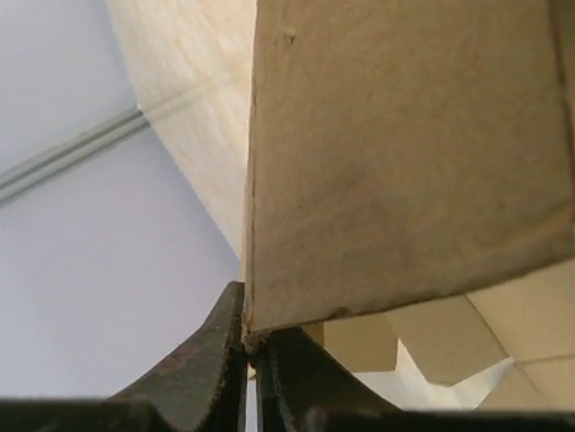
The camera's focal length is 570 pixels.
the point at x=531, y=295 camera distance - 22.1 cm.
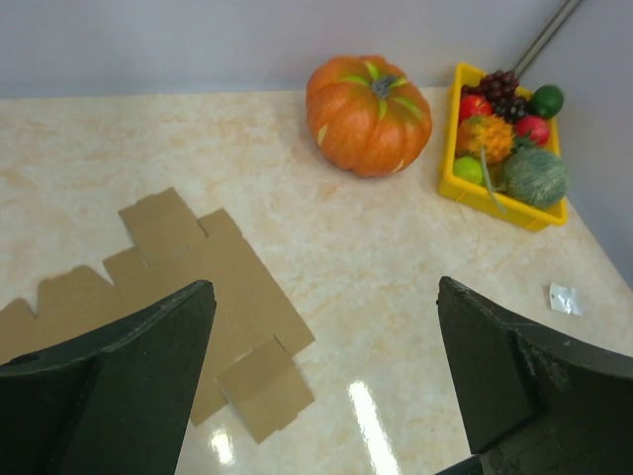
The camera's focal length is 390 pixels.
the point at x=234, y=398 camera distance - 48.2 cm.
